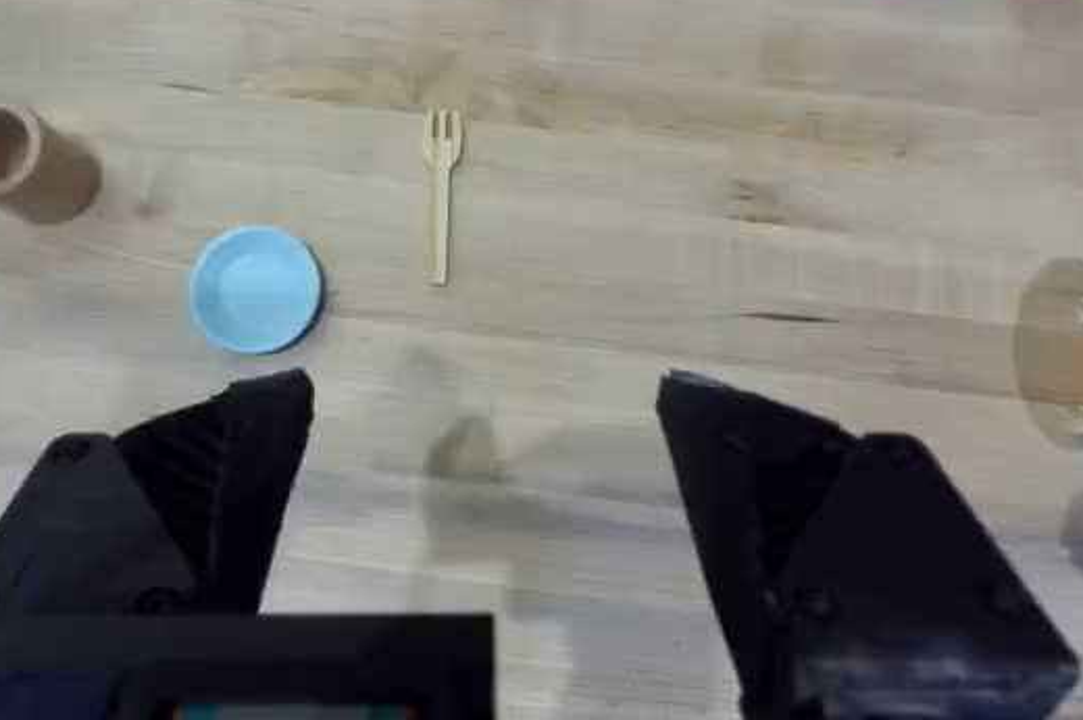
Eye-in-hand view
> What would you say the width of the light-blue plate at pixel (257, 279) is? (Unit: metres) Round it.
The light-blue plate at pixel (257, 279): about 0.08m.
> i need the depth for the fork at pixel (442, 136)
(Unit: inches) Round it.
Depth: 19in.
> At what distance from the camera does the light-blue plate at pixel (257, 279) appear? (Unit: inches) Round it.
Maybe 18in.
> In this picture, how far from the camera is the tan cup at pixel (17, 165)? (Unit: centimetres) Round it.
It's 46cm away.
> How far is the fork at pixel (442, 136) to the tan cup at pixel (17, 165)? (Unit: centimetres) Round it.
Around 26cm.
